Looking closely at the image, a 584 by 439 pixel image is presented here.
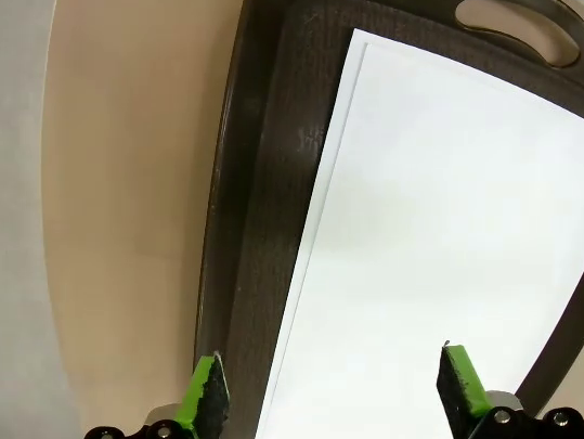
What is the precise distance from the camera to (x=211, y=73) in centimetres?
18.1

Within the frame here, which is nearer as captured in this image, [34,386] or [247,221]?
[247,221]

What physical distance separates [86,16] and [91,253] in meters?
0.133

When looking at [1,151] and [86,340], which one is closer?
[1,151]

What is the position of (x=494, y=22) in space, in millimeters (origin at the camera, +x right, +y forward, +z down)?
(102, 166, -105)

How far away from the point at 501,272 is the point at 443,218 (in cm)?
6.1

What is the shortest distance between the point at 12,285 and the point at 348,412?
269mm

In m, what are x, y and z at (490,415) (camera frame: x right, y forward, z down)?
(0.053, 0.086, 0.052)

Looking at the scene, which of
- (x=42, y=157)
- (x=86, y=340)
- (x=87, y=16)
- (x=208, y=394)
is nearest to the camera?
(x=208, y=394)

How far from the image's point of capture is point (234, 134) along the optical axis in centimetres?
18.0

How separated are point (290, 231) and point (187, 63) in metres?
0.102

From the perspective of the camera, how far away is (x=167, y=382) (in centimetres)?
25.0

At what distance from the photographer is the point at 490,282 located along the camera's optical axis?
0.742 feet

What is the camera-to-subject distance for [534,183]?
204 mm

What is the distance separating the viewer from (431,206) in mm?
206

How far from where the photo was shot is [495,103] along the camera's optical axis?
18.7 centimetres

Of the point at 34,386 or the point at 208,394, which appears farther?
the point at 34,386

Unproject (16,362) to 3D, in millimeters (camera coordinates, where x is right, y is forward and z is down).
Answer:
(-245, 268, 118)

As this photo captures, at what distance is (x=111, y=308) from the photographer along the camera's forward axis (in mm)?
225

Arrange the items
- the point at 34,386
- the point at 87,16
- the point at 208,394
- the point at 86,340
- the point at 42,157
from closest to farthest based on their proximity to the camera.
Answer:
the point at 208,394 → the point at 87,16 → the point at 42,157 → the point at 86,340 → the point at 34,386

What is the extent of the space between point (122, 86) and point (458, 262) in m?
0.213

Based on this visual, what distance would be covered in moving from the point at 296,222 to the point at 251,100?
0.067 m

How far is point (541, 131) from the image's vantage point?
0.193m
